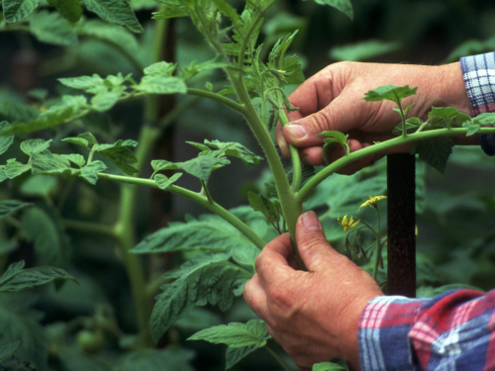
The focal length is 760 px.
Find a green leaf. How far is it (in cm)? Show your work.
Pixel: (195, 236)
Edges: (131, 250), (242, 233)
Size in pixels = sqrt((242 - 131)^2 + (250 - 233)^2) = 112 px
Real size ≈ 12.0 cm
Distance from the camera = focal length * real size / size in pixels = 760 * 12.0 / 112 = 81.4 cm
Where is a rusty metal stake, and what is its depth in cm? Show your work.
Pixel: (401, 225)
Edges: (400, 153), (403, 295)
Size in pixels = sqrt((403 - 400)^2 + (295 - 153)^2) = 142 px
Real size ≈ 12.6 cm
Distance from the camera = focal length * real size / size in pixels = 760 * 12.6 / 142 = 67.4 cm
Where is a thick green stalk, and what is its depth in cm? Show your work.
Pixel: (270, 156)
Edges: (233, 71), (302, 265)
Size in pixels = sqrt((302 - 233)^2 + (265 - 71)^2) = 206 px
Real size ≈ 18.0 cm
Distance from the camera = focal length * real size / size in pixels = 760 * 18.0 / 206 = 66.4 cm
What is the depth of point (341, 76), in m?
0.816
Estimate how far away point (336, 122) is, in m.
0.767
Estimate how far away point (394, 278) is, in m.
0.680
